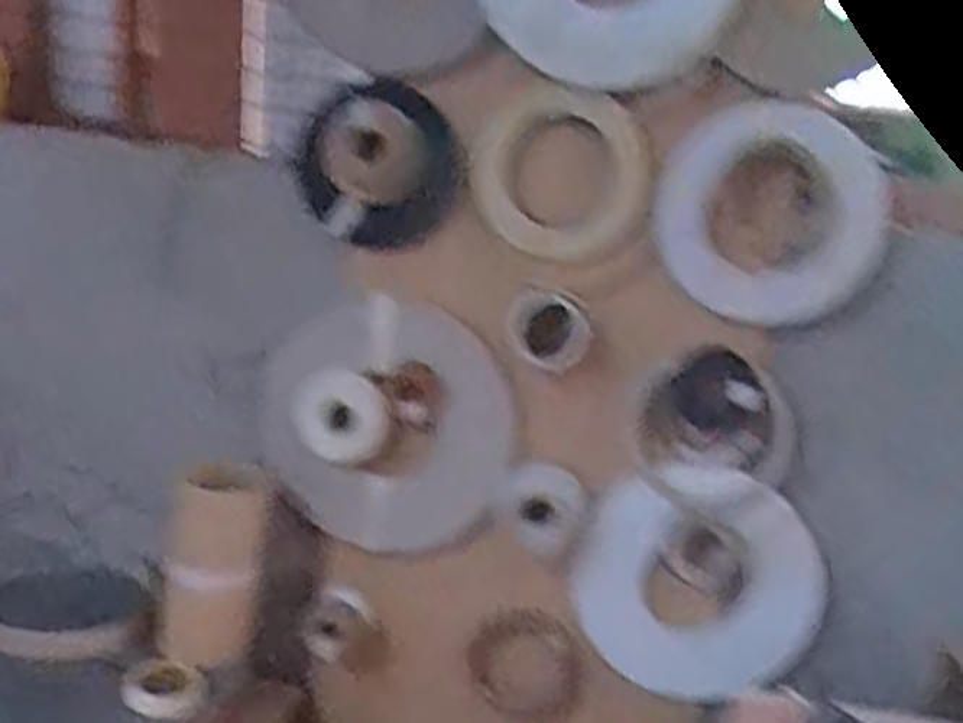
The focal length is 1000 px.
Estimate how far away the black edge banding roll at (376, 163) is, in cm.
152.0
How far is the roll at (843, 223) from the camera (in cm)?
137.8
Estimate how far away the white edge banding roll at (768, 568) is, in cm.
151.5
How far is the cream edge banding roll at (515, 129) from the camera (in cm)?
144.4
